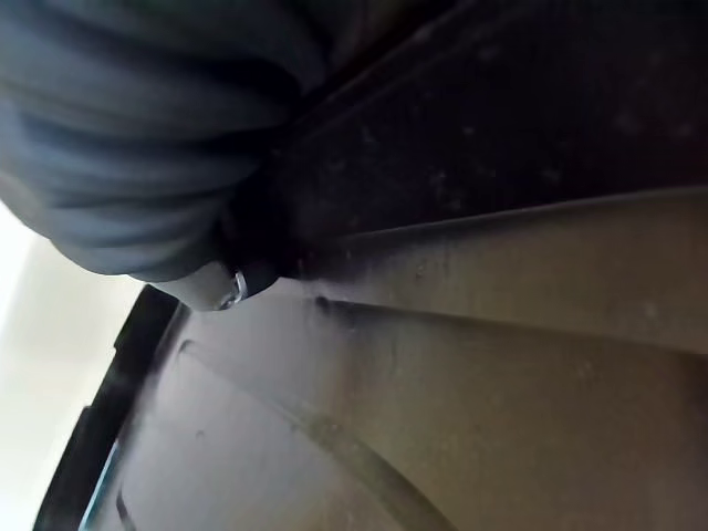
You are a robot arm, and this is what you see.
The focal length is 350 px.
How far into the scene is pixel (373, 160), counting from the camera?
A) 8.1 cm
B) 4.6 cm

A)

What distance separates pixel (470, 355) from the camera?
A) 3.2 cm
B) 6.6 cm

B)

what depth is pixel (469, 155) at
A) 6.7 cm
B) 13.2 cm

A)

Which one's nearer, pixel (371, 294) or pixel (687, 168)?
A) pixel (687, 168)
B) pixel (371, 294)

A)

